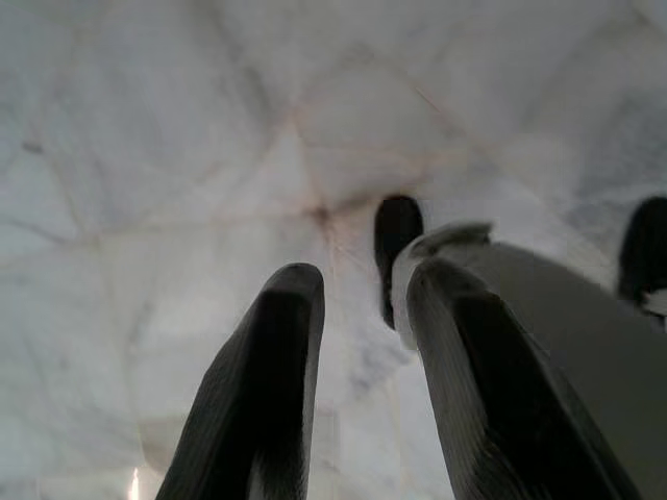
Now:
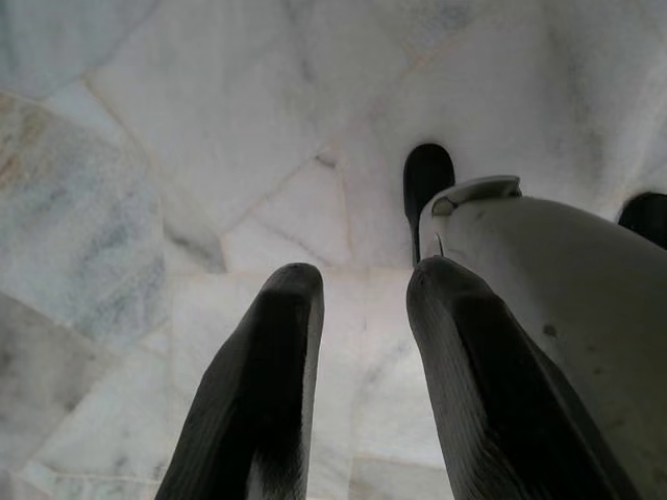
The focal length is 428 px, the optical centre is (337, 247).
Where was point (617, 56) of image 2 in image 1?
out of view
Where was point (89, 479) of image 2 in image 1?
out of view
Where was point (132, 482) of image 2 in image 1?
out of view
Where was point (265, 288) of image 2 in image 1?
on the gripper
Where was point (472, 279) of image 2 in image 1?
on the gripper
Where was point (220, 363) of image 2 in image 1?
on the gripper
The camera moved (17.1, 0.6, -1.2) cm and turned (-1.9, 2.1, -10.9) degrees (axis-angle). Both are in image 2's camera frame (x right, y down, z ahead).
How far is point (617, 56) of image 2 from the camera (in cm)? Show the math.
Same point in image 1: out of view, so can't triangulate
Depth ≈ 56.5 cm
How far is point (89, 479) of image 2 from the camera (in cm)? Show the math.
Same point in image 1: out of view, so can't triangulate
Depth ≈ 79.1 cm
